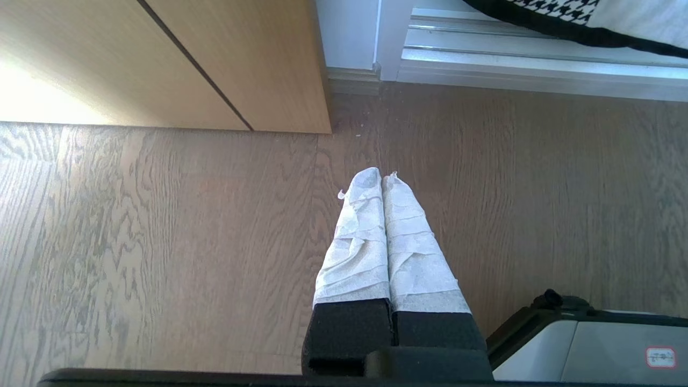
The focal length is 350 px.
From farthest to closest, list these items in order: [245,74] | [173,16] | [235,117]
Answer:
[235,117], [245,74], [173,16]

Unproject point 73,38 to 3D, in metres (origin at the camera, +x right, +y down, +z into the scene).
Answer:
(-0.313, -0.185, 0.402)

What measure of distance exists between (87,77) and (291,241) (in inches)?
16.05

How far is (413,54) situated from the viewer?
2.149 ft

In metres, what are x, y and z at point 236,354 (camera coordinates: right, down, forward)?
(-0.201, 0.288, 0.647)

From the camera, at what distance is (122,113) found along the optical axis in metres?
0.62

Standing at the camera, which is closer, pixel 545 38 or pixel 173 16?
pixel 173 16

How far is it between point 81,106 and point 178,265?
0.33 metres

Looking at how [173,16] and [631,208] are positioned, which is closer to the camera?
[173,16]

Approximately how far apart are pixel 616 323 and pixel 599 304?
311 millimetres

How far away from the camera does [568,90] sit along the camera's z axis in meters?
0.70

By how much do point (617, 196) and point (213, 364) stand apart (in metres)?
0.84

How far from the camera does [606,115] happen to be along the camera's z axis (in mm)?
703

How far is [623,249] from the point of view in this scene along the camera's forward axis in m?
0.67

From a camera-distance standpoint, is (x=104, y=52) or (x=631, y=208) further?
(x=631, y=208)

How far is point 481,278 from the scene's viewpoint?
0.66 metres

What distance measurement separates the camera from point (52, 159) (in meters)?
0.70

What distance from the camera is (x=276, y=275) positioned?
2.186 feet

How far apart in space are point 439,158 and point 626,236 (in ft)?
1.27

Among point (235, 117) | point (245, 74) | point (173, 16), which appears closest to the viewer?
point (173, 16)

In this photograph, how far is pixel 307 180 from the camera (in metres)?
0.69

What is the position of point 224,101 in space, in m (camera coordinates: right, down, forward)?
(-0.189, -0.154, 0.550)

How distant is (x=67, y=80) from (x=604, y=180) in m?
0.94
